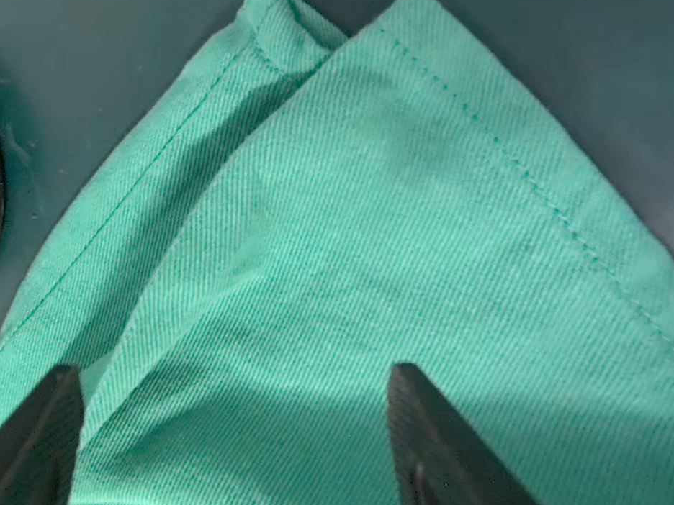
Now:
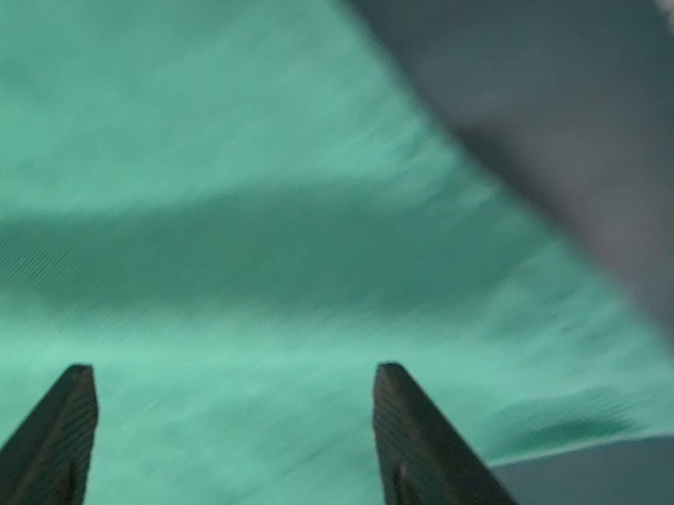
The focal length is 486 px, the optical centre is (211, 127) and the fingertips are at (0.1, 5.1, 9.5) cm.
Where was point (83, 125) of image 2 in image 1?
[309, 308]
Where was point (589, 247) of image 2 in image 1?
out of view
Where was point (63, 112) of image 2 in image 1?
[288, 293]
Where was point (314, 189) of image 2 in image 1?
[592, 418]
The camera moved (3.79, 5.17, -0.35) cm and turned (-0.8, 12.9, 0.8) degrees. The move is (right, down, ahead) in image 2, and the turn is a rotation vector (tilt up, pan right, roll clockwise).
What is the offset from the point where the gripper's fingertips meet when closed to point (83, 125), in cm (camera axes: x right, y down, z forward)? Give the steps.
Same point in image 1: (309, 308)
Lens distortion: small
With the camera's turn undone = (309, 308) rotated by (0.8, -12.9, -0.8) degrees = (200, 296)
Parallax in y = 296 - 125 = 171 px
Pixels from centre = 296 - 127 = 169 px
Depth = (focal length · move down - pixels from centre · move ahead) / parallax = (486 · 5.17 - 169 · (-0.35)) / 171 = (2512.62 - (-59.15)) / 171 = 2571.77 / 171 = 15.0 cm
Right of the camera = (x - centre x) · depth / focal length = (83 - 211) · 15.0 / 486 = -4.0 cm
Down from the camera = (y - centre y) · depth / focal length = (125 - 127) · 15.0 / 486 = -0.1 cm
Offset = (right, down, depth) - fingertips = (-4.0, -0.1, 15.0) - (0.1, 5.1, 9.5) = (-4.1, -5.2, 5.5) cm
Between the fingers? no
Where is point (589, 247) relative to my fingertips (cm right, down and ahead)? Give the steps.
Same point in image 1: out of view, so can't triangulate
Depth ≈ 14.6 cm
Right of the camera ≈ 11.4 cm
Down from the camera ≈ 3.4 cm
Offset = (right, down, depth) - fingertips = (11.4, 3.4, 14.6) - (0.1, 5.1, 9.5) = (11.3, -1.7, 5.1) cm
Between the fingers? no
